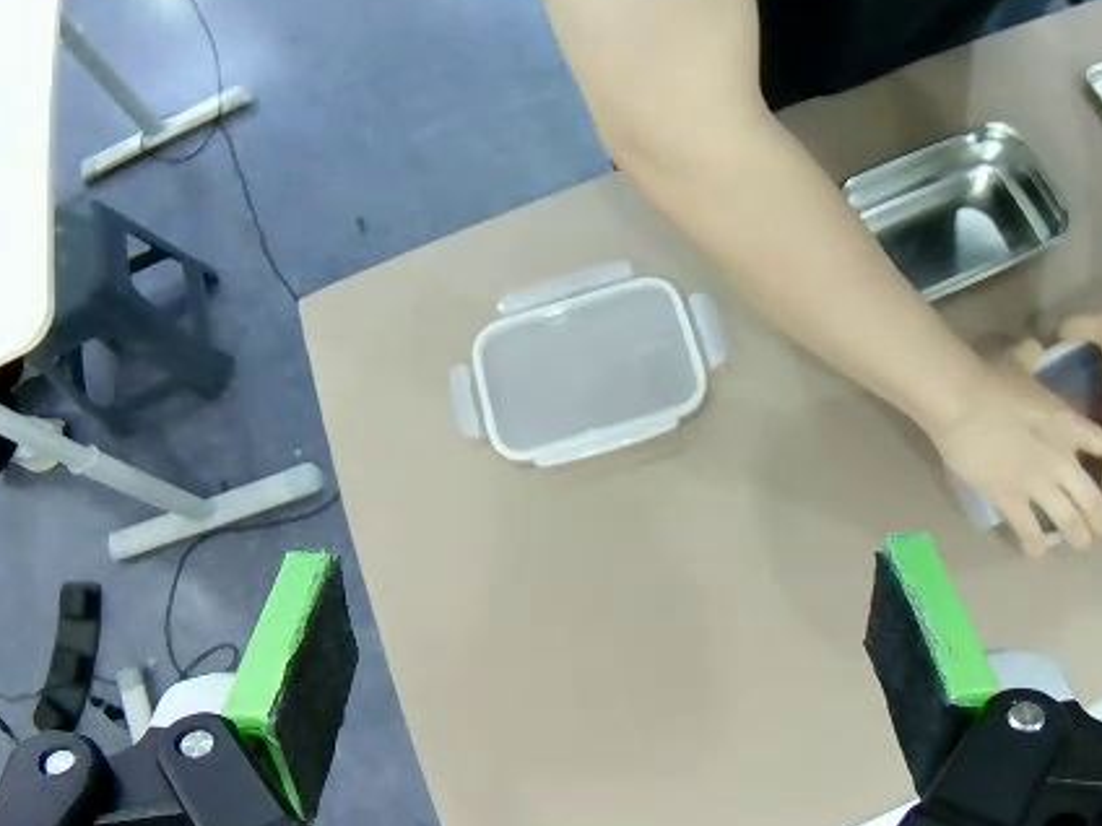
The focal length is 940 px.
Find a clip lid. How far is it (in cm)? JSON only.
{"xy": [583, 370], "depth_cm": 79.6}
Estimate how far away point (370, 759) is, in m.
1.486
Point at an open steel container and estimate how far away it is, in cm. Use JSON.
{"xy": [955, 211], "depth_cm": 81.4}
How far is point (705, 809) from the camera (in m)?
0.639
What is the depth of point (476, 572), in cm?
73.9
